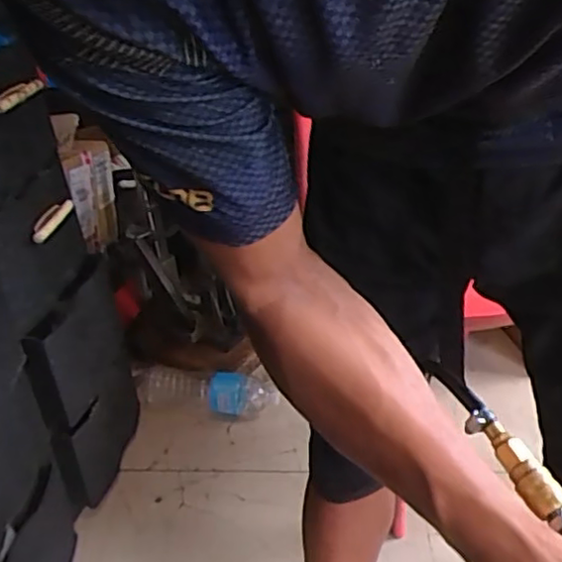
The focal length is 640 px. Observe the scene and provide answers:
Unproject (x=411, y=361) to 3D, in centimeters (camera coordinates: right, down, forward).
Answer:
(8.3, 5.1, 40.9)

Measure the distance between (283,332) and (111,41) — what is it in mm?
196

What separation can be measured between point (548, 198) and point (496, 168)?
0.050 metres

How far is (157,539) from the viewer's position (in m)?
1.154

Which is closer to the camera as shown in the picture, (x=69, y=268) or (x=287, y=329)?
(x=287, y=329)

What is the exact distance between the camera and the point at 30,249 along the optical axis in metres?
1.043

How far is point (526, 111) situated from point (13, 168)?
0.747 m

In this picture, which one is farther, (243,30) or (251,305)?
(251,305)

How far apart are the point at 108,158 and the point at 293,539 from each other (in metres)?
0.955

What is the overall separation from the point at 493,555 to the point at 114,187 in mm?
1391

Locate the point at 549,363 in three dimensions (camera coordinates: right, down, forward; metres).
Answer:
(0.257, 0.079, 0.616)

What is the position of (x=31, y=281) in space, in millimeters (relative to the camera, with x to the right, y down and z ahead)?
(-396, 0, 1016)

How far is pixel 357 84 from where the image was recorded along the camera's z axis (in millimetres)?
313

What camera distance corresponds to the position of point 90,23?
0.254m

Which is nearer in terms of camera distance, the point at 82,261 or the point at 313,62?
the point at 313,62

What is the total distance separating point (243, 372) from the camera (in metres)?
1.473

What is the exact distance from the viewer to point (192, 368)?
1485 mm

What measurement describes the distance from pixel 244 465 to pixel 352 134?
890 millimetres

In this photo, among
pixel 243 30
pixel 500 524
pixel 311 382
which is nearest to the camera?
pixel 243 30

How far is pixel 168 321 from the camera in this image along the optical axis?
1.551 metres

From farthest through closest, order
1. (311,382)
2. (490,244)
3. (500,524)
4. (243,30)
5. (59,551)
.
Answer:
1. (59,551)
2. (490,244)
3. (311,382)
4. (500,524)
5. (243,30)

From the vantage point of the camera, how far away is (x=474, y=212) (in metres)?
0.545

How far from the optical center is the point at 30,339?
97.1cm
